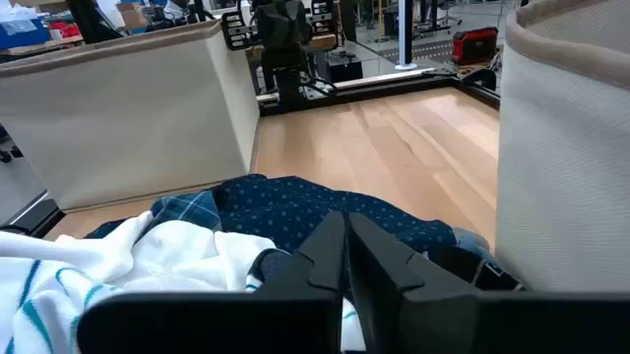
<question>Roughly how far is the spot at pixel (560, 285) from the spot at pixel (230, 65) in the actual scene (m)? Digits only.</question>
<answer>0.465</answer>
<question>Estimate the distance from the camera to the spot at pixel (63, 144). I need it in m. Digits only.</question>
<answer>0.414</answer>
<question>Find the depth of the spot at pixel (290, 210). I need it in m. Digits only.</question>
<answer>0.302</answer>
<question>When you look at this picture and think about how far things are from the camera, which would you say is nearer, the spot at pixel (230, 65) or the spot at pixel (184, 314)?</question>
<answer>spot at pixel (184, 314)</answer>
<question>How far is the spot at pixel (381, 281) from where the picture was taken (m)? Digits only.</question>
<answer>0.071</answer>
<question>Give the depth of the spot at pixel (314, 116) relative to the camera. I need it in m. Digits only.</question>
<answer>0.684</answer>
<question>In this photo, does the spot at pixel (560, 285) lie less than 0.08 m from the point the shot was taken from?</question>
<answer>no</answer>
<question>What's the straight distance from the spot at pixel (381, 281) over to the spot at pixel (314, 116) (m)? Digits only.</question>
<answer>0.631</answer>
